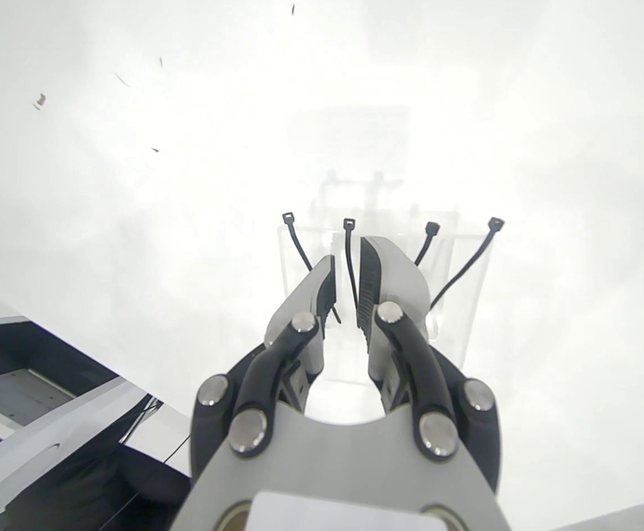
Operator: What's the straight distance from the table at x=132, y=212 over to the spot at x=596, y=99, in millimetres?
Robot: roughly 273mm
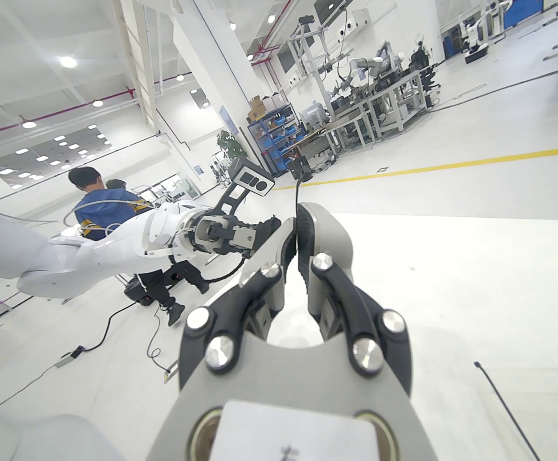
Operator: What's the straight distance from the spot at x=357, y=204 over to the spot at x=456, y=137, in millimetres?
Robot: roughly 1461mm
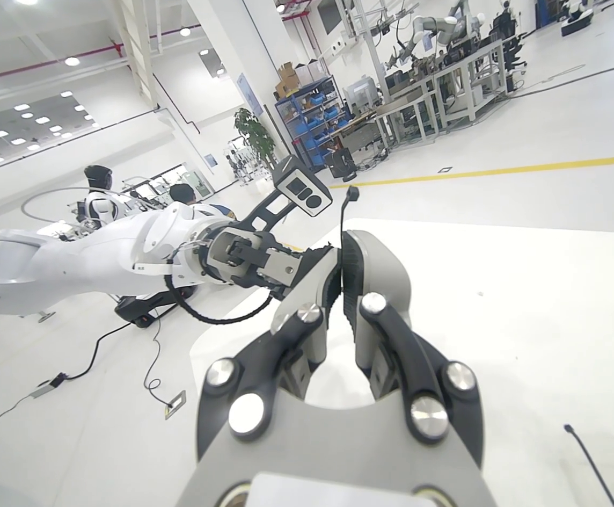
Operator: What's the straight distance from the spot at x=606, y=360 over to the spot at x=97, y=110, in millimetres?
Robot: roughly 8258mm
